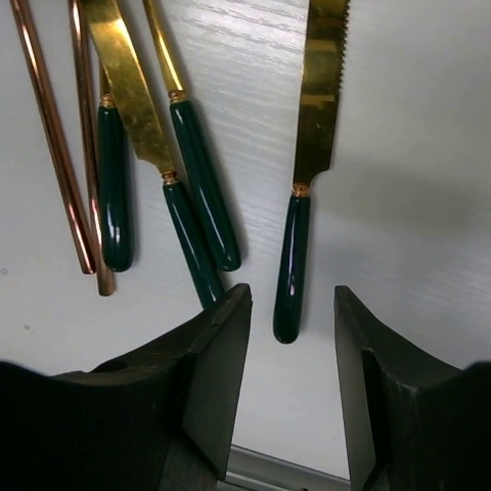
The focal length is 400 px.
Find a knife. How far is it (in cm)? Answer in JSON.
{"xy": [112, 40], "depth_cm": 16.1}
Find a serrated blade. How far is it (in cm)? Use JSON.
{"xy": [323, 127], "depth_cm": 16.8}
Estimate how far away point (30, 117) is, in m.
0.187
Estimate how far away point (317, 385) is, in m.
0.228
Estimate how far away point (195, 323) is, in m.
0.104
